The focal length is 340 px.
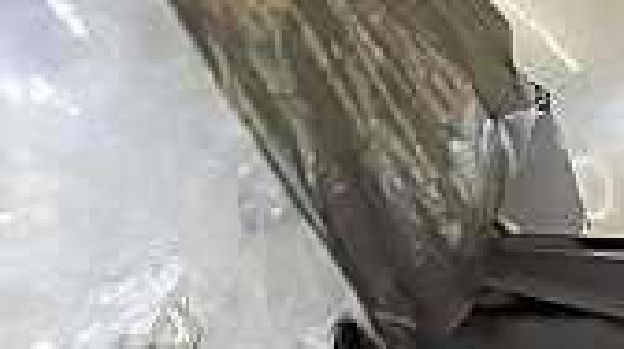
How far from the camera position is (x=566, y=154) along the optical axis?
58.4 cm

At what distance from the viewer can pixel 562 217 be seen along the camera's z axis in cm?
54.4

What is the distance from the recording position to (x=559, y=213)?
54.0cm

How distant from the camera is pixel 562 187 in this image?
55.0cm

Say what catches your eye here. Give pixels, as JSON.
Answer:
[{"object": "trash bag", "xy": [373, 139]}]

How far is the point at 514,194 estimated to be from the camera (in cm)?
51.6
